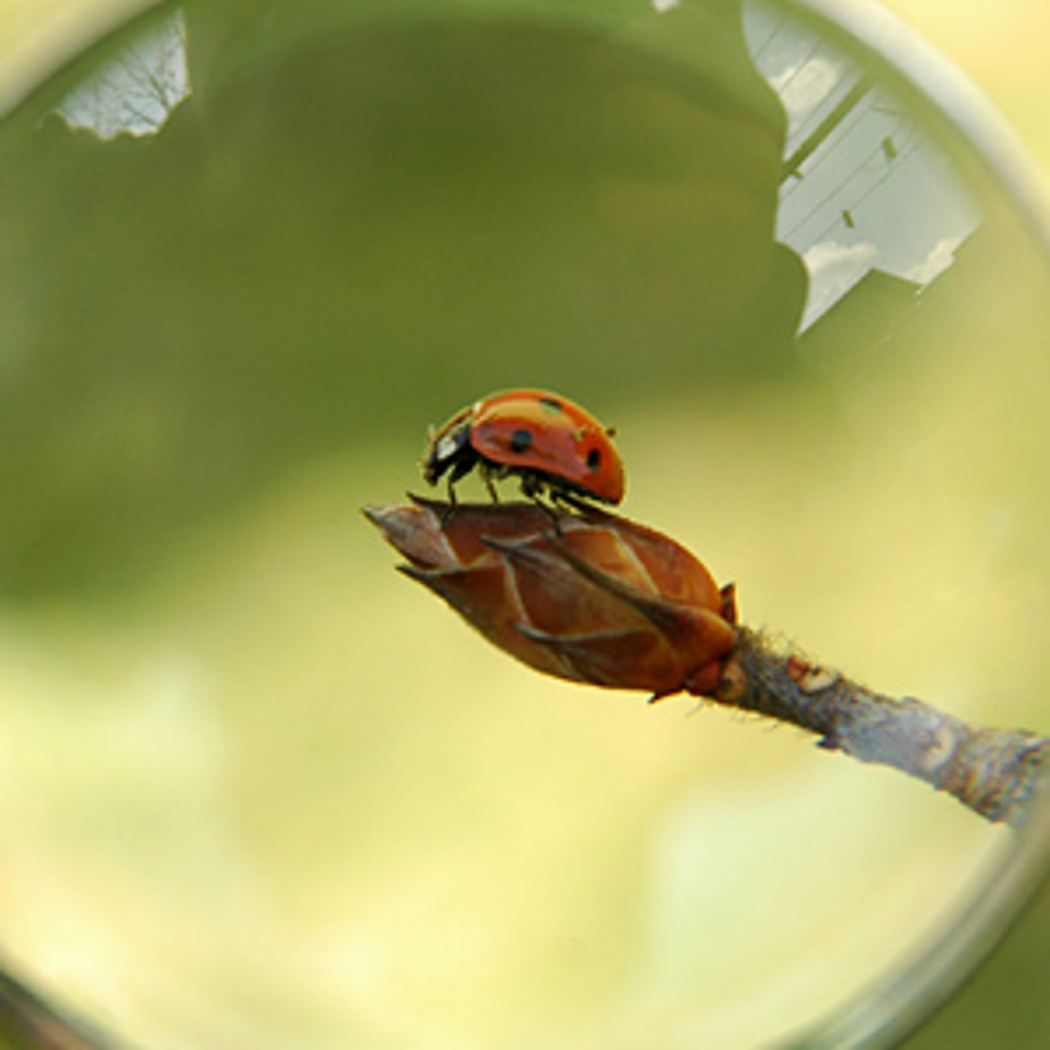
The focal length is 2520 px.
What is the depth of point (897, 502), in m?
0.104
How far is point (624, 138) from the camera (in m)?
0.108
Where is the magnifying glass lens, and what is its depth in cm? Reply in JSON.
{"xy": [264, 645], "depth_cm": 11.2}
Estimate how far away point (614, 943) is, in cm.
11.3
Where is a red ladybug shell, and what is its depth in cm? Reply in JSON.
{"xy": [530, 446], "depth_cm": 9.7}
